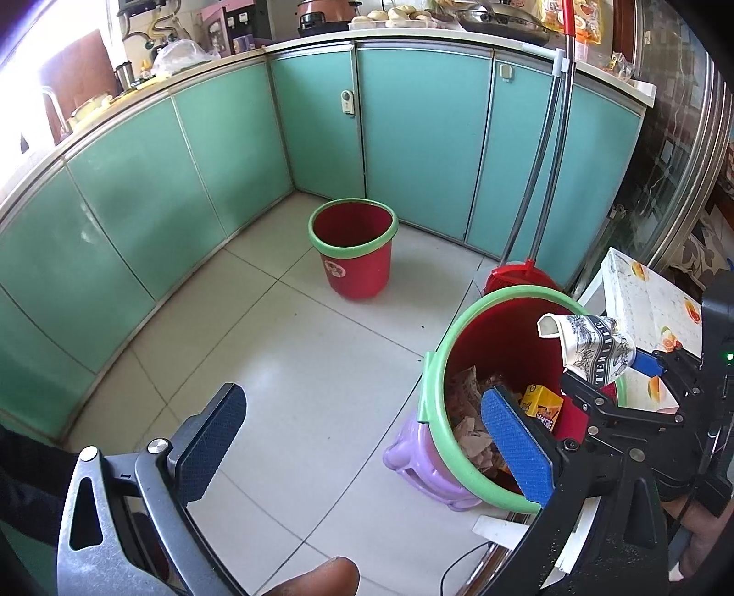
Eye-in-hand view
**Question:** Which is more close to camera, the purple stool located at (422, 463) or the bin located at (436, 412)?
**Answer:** the bin

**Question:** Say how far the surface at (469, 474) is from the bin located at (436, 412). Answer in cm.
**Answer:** 6.4cm

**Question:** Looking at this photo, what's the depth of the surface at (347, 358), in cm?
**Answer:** 78.1cm

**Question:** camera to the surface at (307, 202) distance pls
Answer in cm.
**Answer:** 127.0cm

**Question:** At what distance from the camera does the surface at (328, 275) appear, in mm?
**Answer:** 843mm

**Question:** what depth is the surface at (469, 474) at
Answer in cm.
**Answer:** 18.3cm

